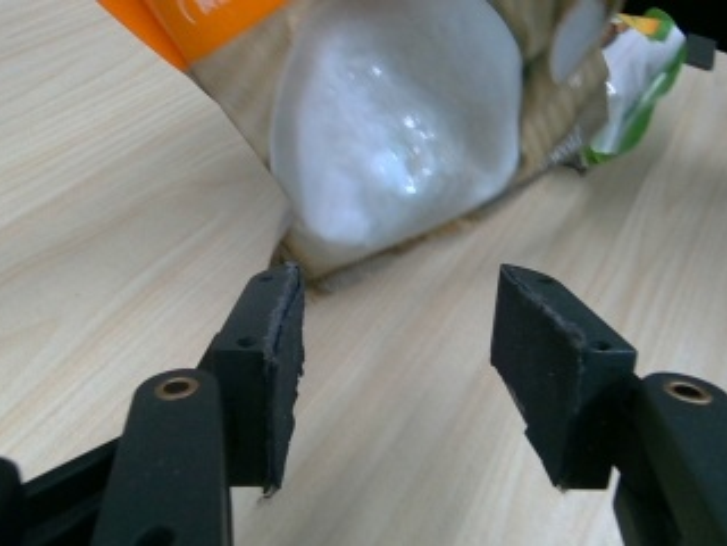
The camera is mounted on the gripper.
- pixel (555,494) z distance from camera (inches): 6
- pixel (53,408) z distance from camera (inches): 6
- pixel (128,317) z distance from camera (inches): 7
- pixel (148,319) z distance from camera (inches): 7
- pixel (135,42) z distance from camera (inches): 11
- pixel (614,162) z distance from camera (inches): 10
